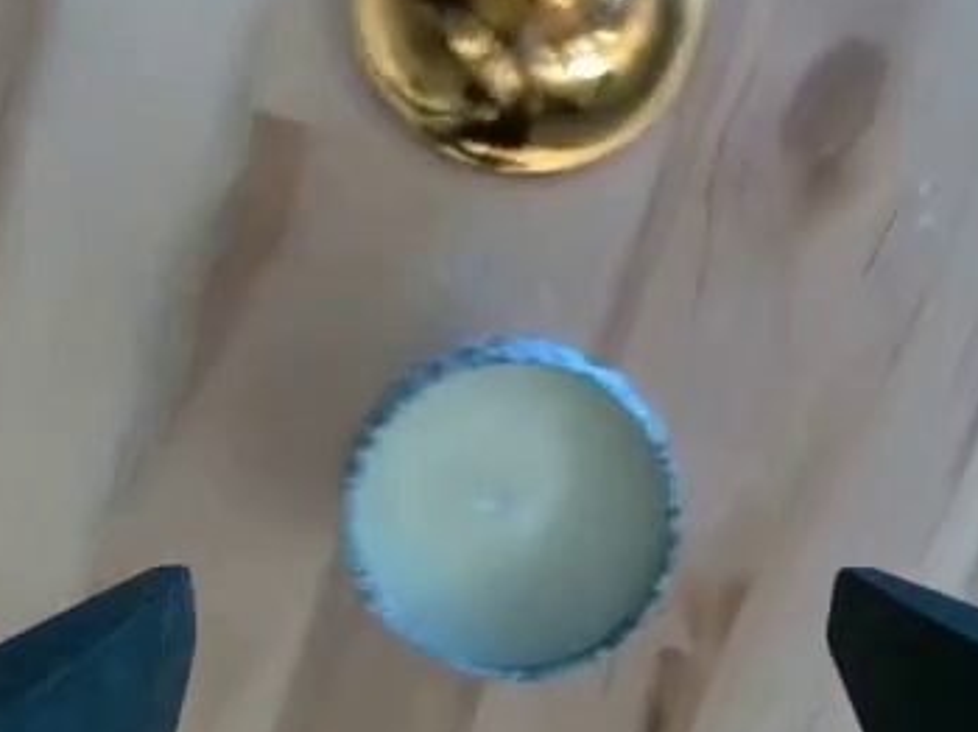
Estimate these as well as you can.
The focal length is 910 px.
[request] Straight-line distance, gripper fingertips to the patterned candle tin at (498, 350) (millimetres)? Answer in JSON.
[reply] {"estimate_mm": 61}
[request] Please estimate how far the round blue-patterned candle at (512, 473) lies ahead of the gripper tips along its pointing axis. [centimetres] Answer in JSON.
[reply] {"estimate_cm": 5.7}
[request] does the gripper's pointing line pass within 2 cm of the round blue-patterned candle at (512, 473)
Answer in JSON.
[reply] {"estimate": true}
